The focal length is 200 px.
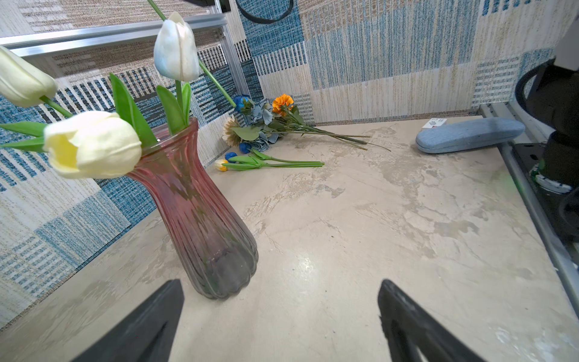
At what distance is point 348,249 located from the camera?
0.956ft

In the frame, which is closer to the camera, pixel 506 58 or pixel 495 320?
pixel 495 320

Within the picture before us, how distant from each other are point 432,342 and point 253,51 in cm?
82.9

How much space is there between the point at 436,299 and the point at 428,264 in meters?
0.039

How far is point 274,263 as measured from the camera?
0.307m

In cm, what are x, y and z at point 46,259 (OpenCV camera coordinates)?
(-48.1, 16.6, 42.1)

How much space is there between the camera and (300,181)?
46.3 centimetres

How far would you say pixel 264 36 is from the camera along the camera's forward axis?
68.5 centimetres

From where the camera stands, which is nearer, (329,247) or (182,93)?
(182,93)

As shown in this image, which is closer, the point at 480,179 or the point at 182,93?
the point at 182,93

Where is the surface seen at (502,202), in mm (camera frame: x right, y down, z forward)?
(313, 36, 281)

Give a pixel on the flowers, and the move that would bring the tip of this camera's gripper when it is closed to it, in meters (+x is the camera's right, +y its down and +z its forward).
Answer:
[269,125], offset (-0.027, -0.196, 0.548)

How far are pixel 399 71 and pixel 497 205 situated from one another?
1.335 feet

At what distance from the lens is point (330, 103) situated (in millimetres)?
697

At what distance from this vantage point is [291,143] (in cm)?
65.0

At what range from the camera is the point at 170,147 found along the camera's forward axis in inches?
7.47

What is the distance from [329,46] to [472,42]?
33.1 cm

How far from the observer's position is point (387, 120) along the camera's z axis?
2.085 ft
